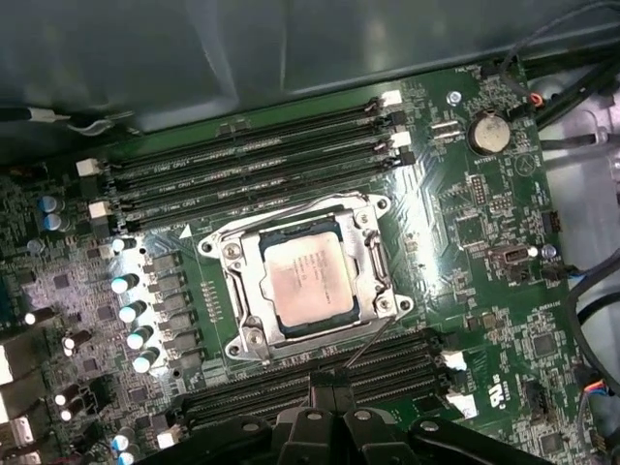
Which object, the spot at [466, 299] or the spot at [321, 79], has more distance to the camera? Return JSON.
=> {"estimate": "spot at [466, 299]"}
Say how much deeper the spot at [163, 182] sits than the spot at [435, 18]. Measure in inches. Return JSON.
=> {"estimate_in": 1.8}
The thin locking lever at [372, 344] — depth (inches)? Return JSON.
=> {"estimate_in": 8.1}
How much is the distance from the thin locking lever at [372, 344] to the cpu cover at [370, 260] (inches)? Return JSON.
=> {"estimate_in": 1.8}
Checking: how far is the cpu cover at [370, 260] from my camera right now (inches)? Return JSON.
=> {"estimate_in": 7.9}
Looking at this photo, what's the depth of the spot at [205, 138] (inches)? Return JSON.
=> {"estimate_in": 7.7}
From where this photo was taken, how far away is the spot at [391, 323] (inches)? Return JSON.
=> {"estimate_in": 8.1}
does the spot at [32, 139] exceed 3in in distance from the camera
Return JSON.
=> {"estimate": true}
